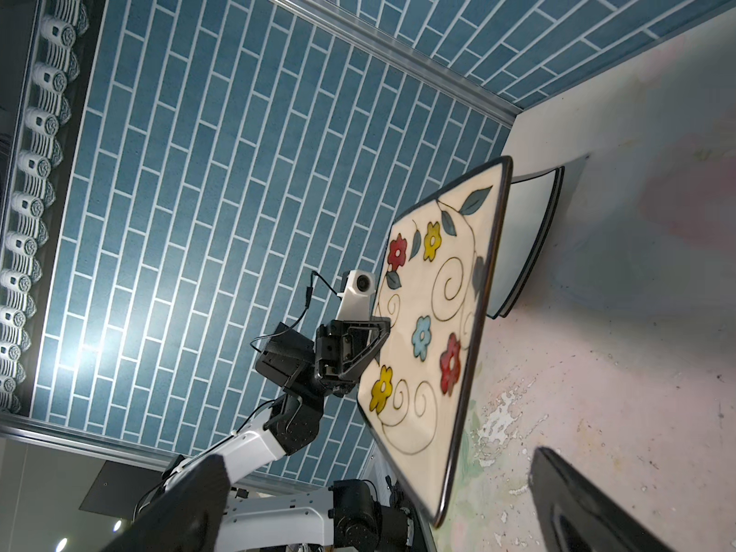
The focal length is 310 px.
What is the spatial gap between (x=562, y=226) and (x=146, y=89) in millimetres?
806

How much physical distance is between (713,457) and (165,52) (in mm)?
945

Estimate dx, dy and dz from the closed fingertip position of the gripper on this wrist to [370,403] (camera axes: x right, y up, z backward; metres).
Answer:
(0.002, -0.067, -0.218)

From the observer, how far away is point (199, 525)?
0.263 feet

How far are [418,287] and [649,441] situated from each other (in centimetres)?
22.8

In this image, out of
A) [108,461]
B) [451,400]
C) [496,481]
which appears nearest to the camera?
[451,400]

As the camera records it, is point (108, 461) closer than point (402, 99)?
No

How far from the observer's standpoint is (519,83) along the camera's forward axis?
2.004ft

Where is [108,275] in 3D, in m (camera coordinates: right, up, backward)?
(-0.577, 0.000, -0.698)

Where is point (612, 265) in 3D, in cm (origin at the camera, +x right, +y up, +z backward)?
(27.3, 1.0, -34.4)

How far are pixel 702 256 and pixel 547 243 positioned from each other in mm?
194

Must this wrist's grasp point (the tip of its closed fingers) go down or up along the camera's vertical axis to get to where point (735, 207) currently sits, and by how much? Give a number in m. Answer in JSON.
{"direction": "up", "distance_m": 0.107}

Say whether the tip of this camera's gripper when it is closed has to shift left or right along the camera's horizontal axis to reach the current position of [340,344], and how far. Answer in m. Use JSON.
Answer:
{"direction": "left", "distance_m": 0.033}

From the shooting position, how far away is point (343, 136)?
69.9 centimetres

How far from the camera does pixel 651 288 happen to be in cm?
29.6

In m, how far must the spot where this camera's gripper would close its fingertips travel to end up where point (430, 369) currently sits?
0.138

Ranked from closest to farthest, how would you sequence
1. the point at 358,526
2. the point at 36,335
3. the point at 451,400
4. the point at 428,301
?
the point at 451,400 → the point at 428,301 → the point at 358,526 → the point at 36,335

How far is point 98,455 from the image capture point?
0.763 meters

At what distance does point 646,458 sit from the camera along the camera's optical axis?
0.833 ft

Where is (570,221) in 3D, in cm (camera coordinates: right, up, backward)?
(28.0, 7.0, -42.7)

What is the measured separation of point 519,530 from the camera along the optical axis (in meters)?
0.343

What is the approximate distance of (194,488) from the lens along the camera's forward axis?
0.080 m

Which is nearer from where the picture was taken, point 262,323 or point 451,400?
point 451,400

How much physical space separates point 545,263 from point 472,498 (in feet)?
1.084

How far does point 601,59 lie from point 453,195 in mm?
425

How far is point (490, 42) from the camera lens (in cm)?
53.8

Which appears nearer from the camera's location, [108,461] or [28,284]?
[28,284]
